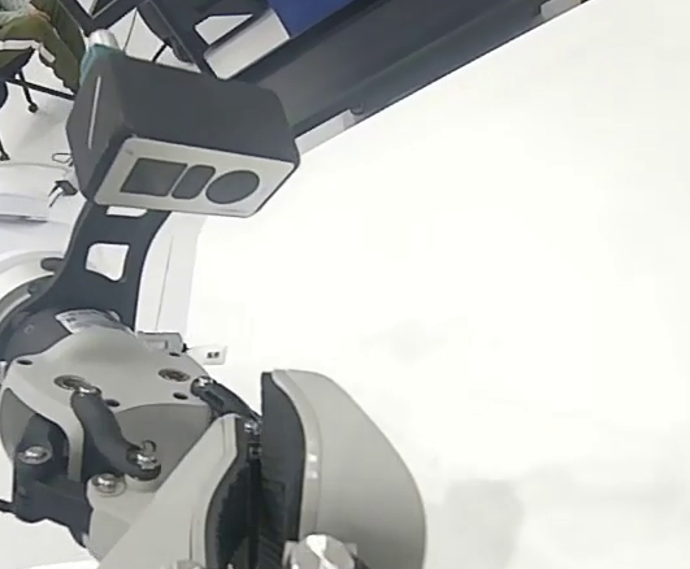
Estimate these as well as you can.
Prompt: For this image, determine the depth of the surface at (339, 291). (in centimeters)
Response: Roughly 46.0 cm from the viewpoint.

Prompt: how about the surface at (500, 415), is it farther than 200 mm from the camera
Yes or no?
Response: Yes.

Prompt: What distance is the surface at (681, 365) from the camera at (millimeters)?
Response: 317 mm.

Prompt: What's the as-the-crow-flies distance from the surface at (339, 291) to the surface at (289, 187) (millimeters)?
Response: Straight line: 150 mm.

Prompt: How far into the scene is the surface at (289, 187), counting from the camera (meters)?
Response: 0.573 m.

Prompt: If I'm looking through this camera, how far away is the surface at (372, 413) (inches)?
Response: Roughly 14.8 in from the viewpoint.

